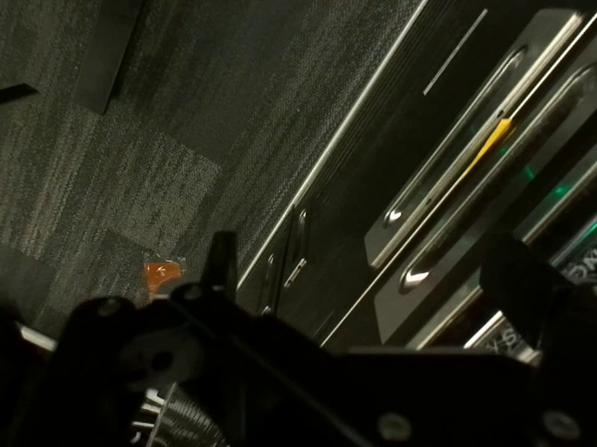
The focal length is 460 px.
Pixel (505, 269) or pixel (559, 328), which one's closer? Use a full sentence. Of pixel (559, 328) and pixel (505, 269), the one in front from the camera's view is pixel (559, 328).
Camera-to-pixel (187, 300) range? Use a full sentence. The range from the camera to pixel (187, 300) is 11.0 cm.
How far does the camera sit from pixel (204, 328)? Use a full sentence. The distance from the camera to pixel (204, 328) comes out to 10.0 cm.
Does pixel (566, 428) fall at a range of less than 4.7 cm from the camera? No
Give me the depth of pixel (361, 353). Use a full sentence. The estimated depth of pixel (361, 353) from the camera is 9.6 cm.
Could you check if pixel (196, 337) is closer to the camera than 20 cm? Yes
